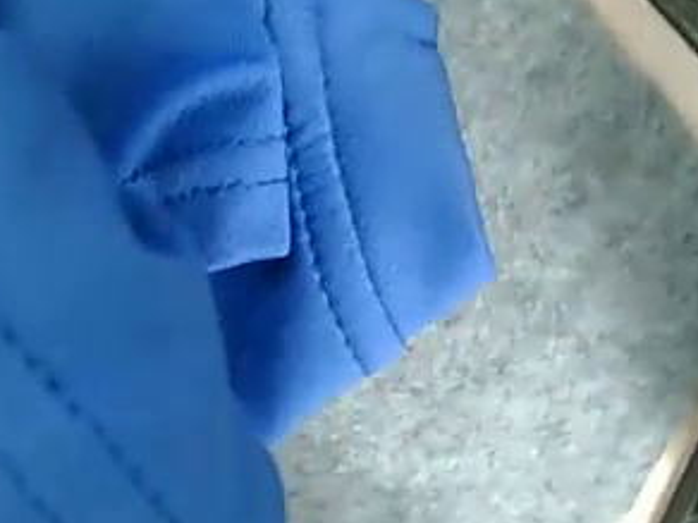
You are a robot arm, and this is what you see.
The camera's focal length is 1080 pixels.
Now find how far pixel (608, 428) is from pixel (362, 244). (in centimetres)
7.7 cm
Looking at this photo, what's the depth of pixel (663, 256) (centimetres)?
19.8 cm
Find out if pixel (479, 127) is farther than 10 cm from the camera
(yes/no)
yes
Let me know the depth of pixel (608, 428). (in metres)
0.211 m
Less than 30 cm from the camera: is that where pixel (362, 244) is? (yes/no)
yes
